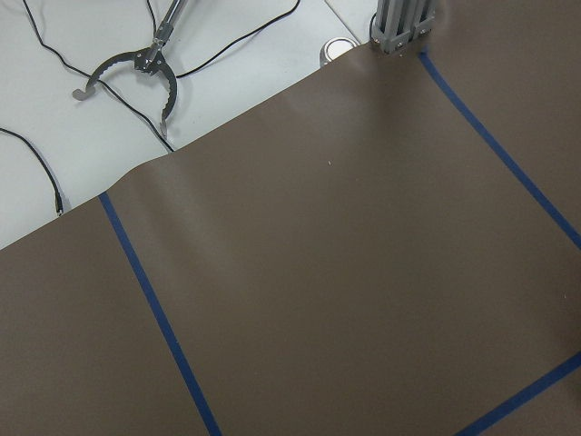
Do you think pixel (267,124) or pixel (132,389) is closer to the camera?
pixel (132,389)

What's the camera's distance to pixel (423,120)?
around 47.4 centimetres

Where along the depth axis is pixel (378,63), counting from the camera?
around 49.9 centimetres

